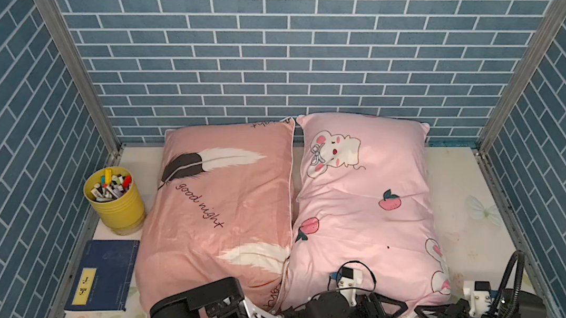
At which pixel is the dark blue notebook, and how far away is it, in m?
(101, 282), 0.929 m
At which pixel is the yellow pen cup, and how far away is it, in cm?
(112, 190), 94.5 cm
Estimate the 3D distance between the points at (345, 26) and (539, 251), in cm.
77.0
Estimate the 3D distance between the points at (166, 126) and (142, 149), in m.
0.114
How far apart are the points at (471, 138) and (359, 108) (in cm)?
39.9
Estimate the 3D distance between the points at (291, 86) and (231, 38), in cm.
21.4
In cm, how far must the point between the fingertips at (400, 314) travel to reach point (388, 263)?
10.6
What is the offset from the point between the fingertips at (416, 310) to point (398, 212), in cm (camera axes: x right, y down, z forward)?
1.3, -18.2, 16.1
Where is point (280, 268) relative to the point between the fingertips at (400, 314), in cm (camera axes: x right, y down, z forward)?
-24.5, -7.1, 9.8
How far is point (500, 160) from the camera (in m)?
1.200
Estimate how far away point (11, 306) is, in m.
0.806
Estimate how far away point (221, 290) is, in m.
0.526
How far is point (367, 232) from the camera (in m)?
0.879
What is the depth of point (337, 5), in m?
0.922
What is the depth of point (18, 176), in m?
0.822
